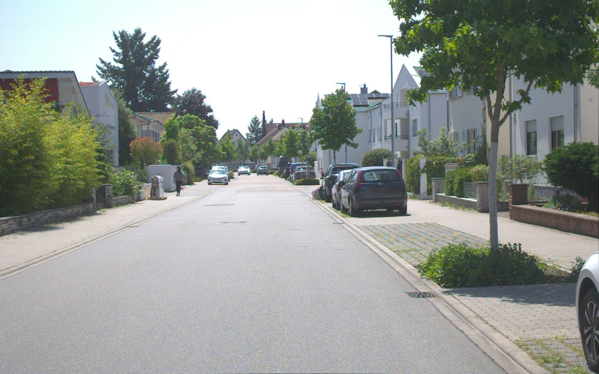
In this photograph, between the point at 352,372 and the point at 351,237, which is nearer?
the point at 352,372

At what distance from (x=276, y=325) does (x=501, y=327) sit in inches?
82.1

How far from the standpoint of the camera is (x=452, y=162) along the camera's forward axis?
45498mm

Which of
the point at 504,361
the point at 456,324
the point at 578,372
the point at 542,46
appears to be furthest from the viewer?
the point at 542,46

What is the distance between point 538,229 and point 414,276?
8698 mm

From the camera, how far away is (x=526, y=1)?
13602 millimetres

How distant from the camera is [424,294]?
40.8 ft

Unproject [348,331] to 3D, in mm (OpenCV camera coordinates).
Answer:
(470, 1355, 9799)

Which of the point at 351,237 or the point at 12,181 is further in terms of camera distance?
the point at 12,181

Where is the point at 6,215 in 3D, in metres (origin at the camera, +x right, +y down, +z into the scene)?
(-7.14, 0.78, 26.20)

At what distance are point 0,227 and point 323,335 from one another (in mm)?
16107

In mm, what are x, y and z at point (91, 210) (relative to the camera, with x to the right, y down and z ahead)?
(-6833, 908, 35418)

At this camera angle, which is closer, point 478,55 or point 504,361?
point 504,361

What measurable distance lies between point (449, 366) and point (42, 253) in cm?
1282

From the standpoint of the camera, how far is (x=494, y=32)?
1294cm

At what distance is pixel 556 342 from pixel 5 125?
71.6 ft

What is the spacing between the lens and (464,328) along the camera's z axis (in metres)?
9.95

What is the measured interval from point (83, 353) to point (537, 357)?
3.63 metres

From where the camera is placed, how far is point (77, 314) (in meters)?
11.0

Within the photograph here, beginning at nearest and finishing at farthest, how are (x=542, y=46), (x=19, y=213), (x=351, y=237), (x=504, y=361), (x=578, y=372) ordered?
(x=578, y=372), (x=504, y=361), (x=542, y=46), (x=351, y=237), (x=19, y=213)

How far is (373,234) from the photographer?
23168 mm

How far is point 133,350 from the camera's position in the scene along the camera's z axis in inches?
345

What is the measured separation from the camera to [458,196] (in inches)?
1499
